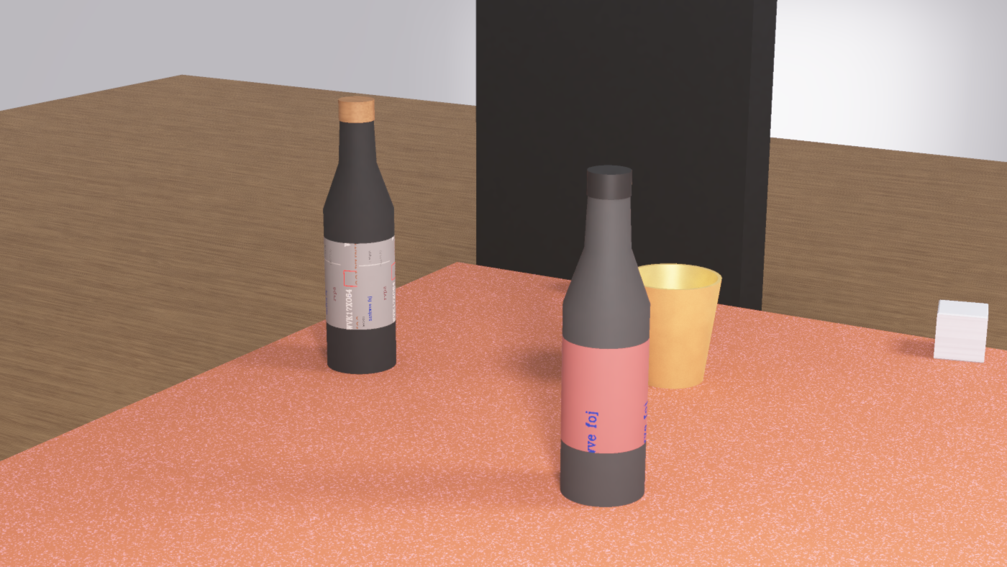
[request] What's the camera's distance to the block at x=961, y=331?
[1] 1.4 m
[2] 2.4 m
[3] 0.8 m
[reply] 1
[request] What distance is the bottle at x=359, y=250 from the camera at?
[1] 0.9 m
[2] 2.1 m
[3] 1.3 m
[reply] 3
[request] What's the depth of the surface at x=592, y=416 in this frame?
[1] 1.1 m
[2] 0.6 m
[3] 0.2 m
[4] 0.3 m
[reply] 1
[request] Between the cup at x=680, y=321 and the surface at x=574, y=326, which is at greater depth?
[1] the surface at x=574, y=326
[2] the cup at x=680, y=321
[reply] 2
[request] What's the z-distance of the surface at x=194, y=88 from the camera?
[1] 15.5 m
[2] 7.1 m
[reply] 2
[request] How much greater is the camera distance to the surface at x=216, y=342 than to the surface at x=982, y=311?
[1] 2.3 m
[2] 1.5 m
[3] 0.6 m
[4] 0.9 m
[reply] 1
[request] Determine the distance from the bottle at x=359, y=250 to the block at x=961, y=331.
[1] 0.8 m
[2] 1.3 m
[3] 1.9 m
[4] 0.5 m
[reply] 4
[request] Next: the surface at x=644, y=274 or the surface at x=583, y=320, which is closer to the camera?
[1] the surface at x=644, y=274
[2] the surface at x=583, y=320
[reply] 2
